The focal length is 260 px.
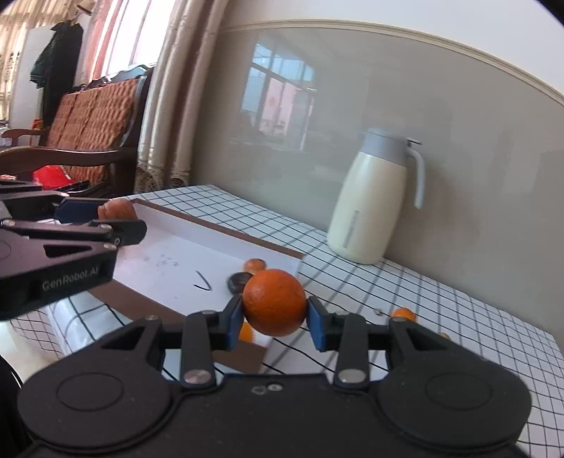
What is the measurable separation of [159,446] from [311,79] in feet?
2.404

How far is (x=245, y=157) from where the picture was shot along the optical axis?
749 mm

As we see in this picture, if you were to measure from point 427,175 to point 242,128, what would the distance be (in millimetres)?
528

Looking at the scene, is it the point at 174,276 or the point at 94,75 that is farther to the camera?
the point at 94,75

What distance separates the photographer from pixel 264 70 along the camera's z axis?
652mm

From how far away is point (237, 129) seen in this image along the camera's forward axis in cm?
74.2

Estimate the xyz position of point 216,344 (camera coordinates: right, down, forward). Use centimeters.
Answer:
(-2.3, 4.0, 9.4)

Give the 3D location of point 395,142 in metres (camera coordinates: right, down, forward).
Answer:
(0.228, -0.185, 0.439)

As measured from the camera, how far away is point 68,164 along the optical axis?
0.603m

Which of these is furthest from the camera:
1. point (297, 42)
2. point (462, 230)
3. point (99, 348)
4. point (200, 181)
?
point (200, 181)

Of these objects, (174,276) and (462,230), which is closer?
(174,276)

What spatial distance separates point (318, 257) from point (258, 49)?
25.18 inches

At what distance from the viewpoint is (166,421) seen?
0.133 feet

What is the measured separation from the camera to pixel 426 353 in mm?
61

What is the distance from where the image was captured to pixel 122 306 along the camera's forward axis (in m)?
0.249

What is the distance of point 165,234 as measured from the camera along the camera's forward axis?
0.441 metres

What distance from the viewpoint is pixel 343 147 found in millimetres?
598

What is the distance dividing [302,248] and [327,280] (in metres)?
0.112

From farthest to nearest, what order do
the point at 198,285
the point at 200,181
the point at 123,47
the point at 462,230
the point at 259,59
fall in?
the point at 123,47 → the point at 200,181 → the point at 259,59 → the point at 462,230 → the point at 198,285

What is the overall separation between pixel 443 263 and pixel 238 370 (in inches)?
20.75

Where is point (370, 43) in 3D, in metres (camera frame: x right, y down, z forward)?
(0.236, -0.489, 0.488)

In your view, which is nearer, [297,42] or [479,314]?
[479,314]

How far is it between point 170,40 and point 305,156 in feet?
1.967
